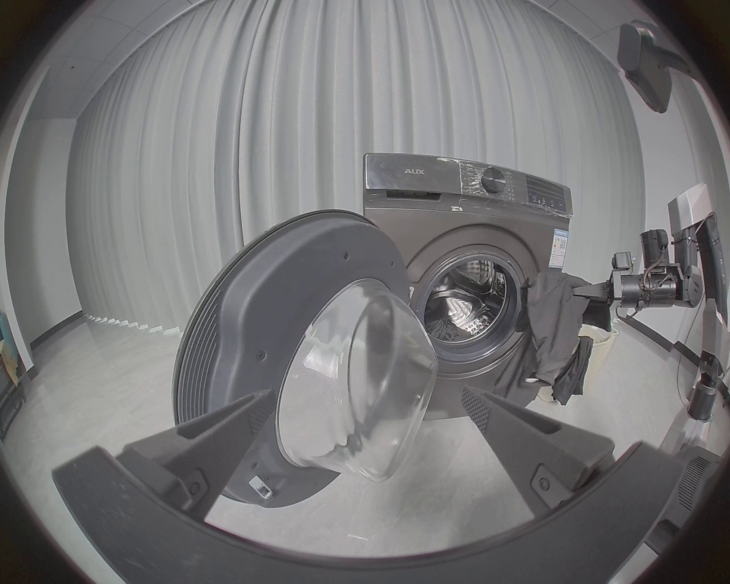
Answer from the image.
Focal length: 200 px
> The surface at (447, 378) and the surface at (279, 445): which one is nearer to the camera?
The surface at (279, 445).
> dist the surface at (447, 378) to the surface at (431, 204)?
Around 20.0 inches.
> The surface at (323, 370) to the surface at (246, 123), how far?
Around 46.4 inches.
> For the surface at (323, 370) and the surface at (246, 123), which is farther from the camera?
The surface at (246, 123).
